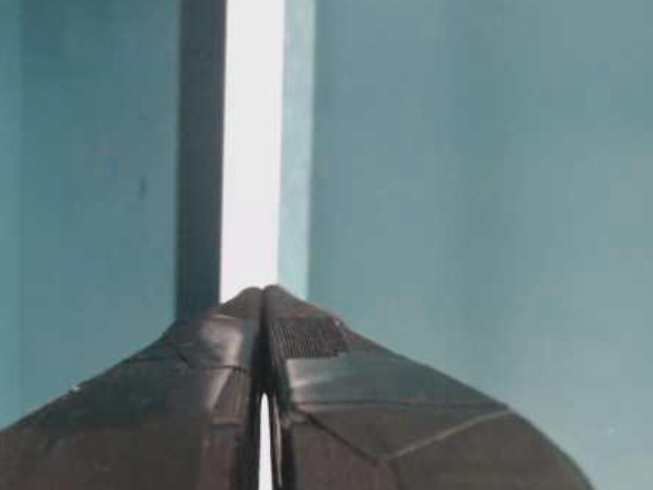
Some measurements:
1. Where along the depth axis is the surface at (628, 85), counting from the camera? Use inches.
12.3 in
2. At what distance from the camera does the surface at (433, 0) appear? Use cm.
30.5 cm
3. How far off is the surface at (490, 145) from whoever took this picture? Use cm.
30.9 cm
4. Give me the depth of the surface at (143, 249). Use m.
0.298 m
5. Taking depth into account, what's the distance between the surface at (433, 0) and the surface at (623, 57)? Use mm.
65 mm
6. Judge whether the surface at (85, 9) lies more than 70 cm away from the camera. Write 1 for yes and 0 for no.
0
